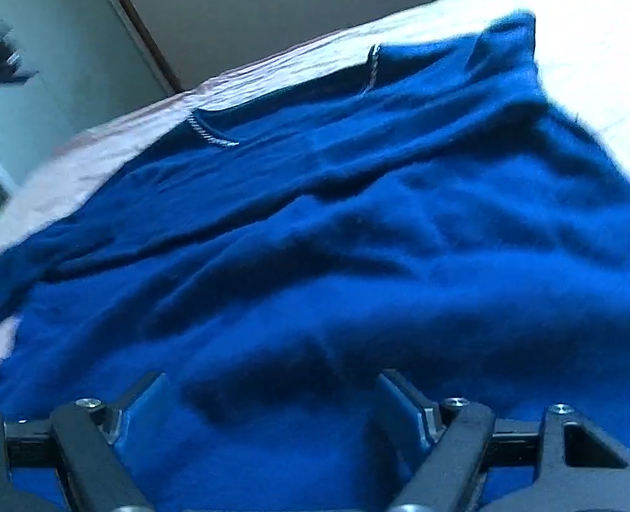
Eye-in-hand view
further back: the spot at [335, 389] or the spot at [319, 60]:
The spot at [319, 60]
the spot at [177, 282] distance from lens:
26 centimeters
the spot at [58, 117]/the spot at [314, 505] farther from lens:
The spot at [58, 117]
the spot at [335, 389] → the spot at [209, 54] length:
154 centimeters
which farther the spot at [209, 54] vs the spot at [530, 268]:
The spot at [209, 54]
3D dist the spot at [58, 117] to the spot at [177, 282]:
112 centimeters
